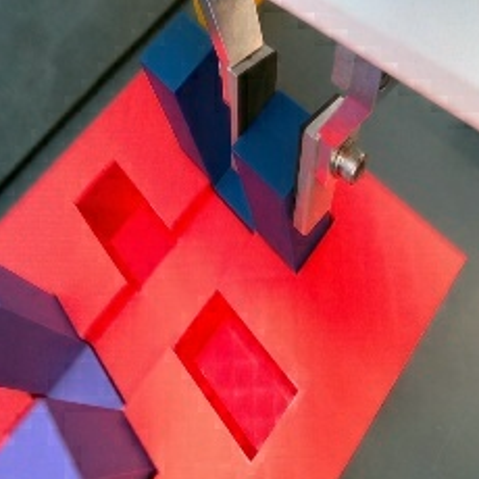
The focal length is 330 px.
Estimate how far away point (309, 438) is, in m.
0.154
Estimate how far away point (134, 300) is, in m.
0.198
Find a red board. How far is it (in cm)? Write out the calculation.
Location: (205, 309)
Edge pixels: (22, 204), (374, 414)
Size in pixels = sqrt((374 - 22)^2 + (414 - 204)^2) = 410 px
Actual size ≈ 23.8 cm
Depth = focal length * actual size / size in pixels = 330 * 23.8 / 410 = 19.2 cm
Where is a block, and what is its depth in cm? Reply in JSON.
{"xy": [61, 455], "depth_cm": 11.3}
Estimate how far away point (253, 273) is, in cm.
18.4
